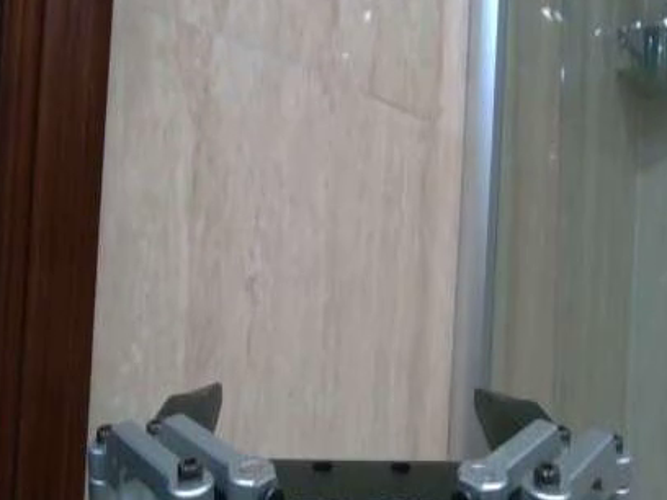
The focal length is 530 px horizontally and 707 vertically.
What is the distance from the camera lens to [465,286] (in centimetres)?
69.8

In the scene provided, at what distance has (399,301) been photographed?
24.42 inches

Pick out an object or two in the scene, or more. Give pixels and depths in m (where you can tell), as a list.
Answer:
- beige stone-tiled wall (283, 154): 0.488 m
- glass shower screen (659, 234)

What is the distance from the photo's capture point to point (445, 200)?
67.9 cm

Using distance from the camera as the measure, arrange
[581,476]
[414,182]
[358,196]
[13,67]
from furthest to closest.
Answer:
[414,182] → [358,196] → [13,67] → [581,476]

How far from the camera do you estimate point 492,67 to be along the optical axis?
700 mm

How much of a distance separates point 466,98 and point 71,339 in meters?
0.538

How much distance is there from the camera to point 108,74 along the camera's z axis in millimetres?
374

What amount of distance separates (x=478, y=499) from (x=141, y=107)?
1.129 ft

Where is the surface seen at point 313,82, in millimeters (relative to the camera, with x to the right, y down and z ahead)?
(-20, -122, 511)

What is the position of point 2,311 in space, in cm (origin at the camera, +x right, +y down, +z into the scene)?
(-20.3, 2.8, 32.2)

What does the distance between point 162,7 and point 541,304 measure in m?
0.505

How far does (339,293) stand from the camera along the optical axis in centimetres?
55.0

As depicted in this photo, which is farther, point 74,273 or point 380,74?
point 380,74

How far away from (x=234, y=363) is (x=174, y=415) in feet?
1.027

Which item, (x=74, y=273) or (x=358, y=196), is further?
(x=358, y=196)

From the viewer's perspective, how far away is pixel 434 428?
0.687 m

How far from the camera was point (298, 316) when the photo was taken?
0.510 m
